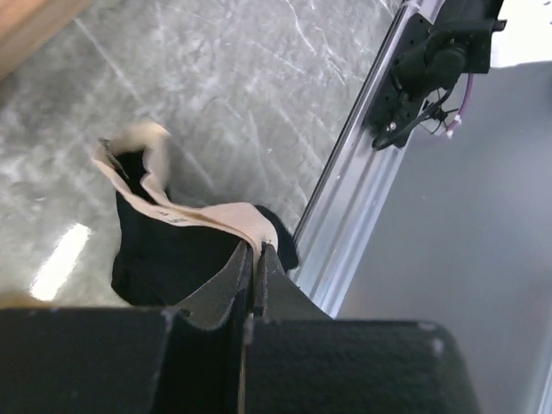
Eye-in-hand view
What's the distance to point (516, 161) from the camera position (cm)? It's roughly 56.9 centimeters from the lens.
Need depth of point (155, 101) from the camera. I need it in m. Looks like 0.378 meters.
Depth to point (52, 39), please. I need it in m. Estimated at 0.347 meters.
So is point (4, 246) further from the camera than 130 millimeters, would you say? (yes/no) Yes.
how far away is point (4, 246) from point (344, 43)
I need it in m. ~0.458 meters
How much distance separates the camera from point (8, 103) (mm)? Somewhere near 331 millimeters.
